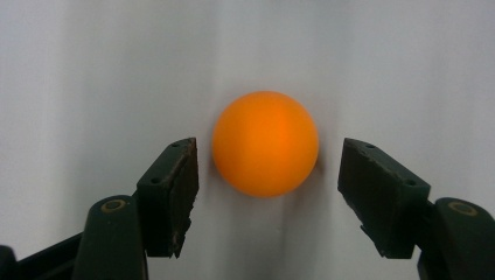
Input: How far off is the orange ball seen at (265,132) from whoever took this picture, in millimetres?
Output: 85 mm, roughly.
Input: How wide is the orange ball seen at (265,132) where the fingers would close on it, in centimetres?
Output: I'd put it at 3.9 cm.
